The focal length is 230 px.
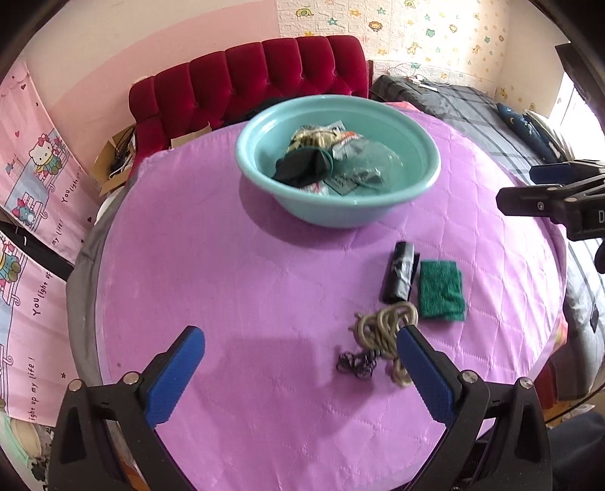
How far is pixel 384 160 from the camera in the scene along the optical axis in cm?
27.5

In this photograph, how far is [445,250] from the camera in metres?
0.271

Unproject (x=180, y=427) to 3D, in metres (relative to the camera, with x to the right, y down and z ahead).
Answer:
(-0.136, 0.192, 0.192)

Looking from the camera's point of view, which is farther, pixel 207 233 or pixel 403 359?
pixel 207 233

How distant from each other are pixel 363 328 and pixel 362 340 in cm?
1.3

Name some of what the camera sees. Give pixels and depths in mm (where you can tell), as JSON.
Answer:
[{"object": "black roll", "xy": [398, 274], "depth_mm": 242}, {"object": "teal basin", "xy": [423, 181], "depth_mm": 209}, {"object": "beige rope coil", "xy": [381, 326]}, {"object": "red tufted sofa", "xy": [249, 82], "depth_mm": 839}]

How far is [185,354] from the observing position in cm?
9.0

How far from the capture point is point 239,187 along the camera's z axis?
1.153 ft

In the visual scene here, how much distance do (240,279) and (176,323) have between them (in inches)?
3.93

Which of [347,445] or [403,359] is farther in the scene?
[347,445]

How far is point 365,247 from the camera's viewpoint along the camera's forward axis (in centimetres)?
28.8

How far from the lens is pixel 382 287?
0.261 meters

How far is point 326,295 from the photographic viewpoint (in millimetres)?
263

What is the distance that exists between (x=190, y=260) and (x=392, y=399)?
0.991 ft

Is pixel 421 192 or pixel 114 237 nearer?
pixel 421 192

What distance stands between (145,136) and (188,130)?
0.221m

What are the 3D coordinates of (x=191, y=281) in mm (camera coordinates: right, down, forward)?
(-139, 27, 277)

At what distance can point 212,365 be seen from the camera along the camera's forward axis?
0.229 meters
